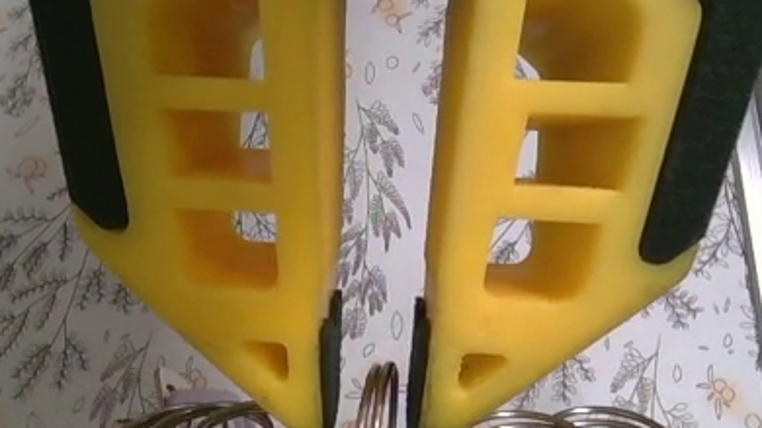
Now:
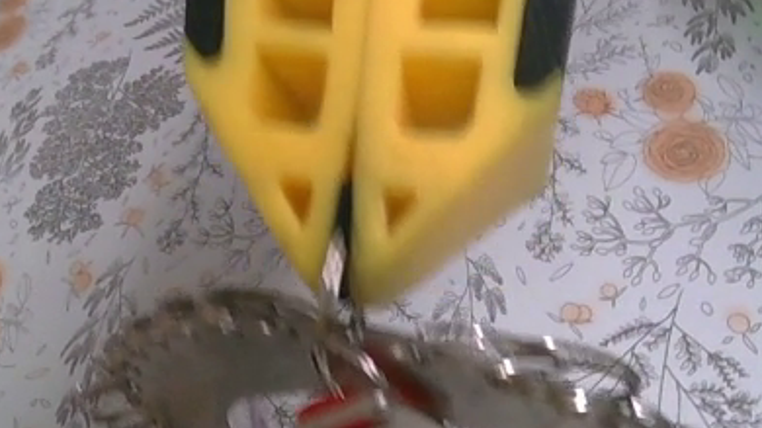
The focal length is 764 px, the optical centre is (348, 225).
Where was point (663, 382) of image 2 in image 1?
hidden
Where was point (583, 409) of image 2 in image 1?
moved
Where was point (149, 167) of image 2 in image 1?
out of view
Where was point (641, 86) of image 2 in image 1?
out of view
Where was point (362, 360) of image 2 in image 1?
moved
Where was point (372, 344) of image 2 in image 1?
moved
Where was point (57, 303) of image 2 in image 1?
out of view
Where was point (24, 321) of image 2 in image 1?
out of view
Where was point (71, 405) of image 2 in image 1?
out of view
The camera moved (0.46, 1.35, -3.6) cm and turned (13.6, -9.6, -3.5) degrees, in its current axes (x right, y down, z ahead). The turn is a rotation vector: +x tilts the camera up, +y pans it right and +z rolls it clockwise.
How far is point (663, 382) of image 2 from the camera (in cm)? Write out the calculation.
In image 1: hidden, so can't triangulate
Estimated depth ≈ 31.8 cm
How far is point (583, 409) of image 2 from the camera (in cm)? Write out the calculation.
In image 1: it moved, so can't triangulate
Estimated depth ≈ 11.3 cm
